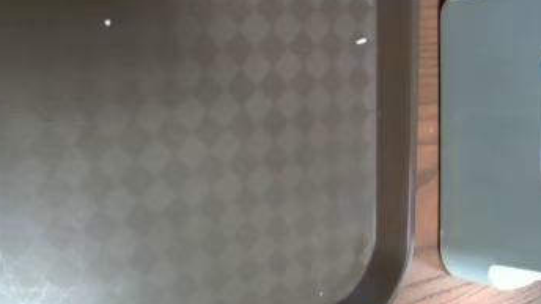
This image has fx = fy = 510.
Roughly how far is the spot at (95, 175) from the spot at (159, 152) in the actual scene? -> 3.0 centimetres
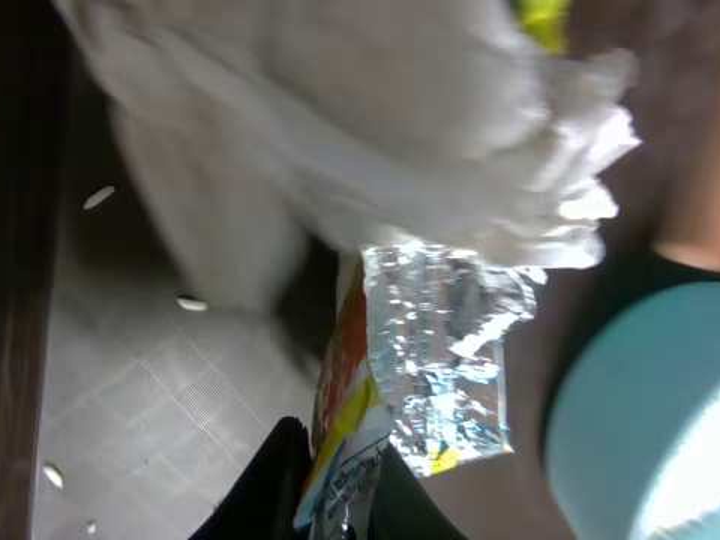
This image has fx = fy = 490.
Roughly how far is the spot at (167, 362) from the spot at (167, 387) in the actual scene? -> 0.7 centimetres
